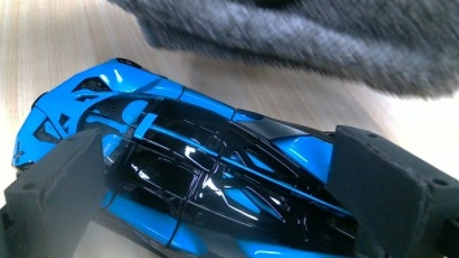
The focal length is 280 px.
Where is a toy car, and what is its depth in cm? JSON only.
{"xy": [217, 197], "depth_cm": 8.2}
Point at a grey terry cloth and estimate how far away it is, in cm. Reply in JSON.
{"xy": [375, 30], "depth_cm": 9.6}
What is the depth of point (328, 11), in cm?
10.0
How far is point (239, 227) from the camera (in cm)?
7.9
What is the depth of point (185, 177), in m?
0.09
